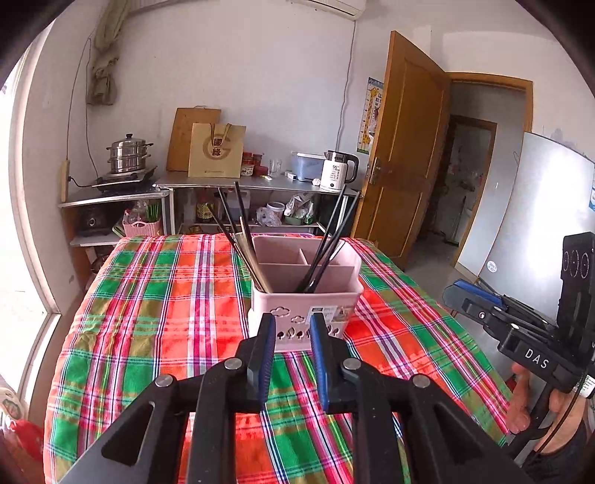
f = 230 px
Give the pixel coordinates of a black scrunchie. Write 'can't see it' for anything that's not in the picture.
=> can't see it
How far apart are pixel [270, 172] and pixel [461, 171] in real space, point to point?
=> Roughly 3.32 metres.
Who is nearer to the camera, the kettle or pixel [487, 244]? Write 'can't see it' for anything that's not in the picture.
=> The kettle.
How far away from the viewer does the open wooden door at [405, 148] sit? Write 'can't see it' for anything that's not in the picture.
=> Roughly 1.31 metres.
